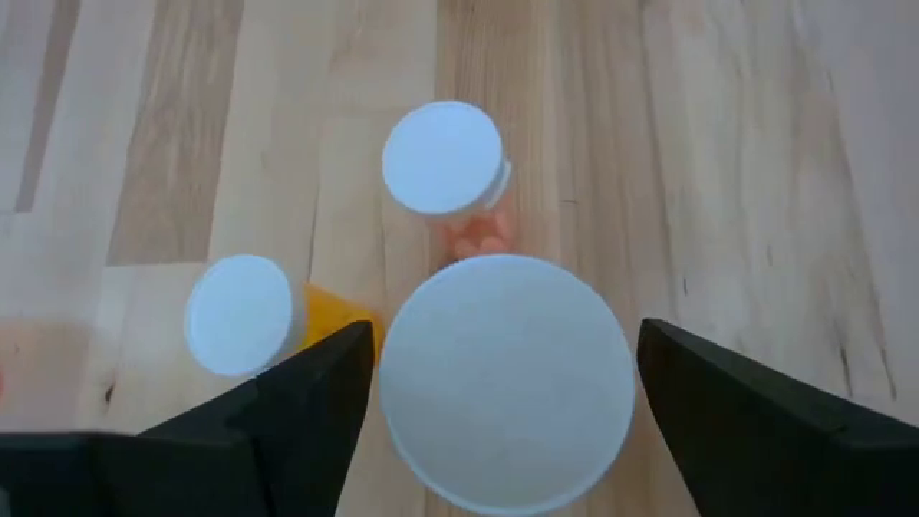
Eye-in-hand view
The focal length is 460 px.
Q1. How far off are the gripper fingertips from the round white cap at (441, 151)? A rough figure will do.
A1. Approx. 5 cm.

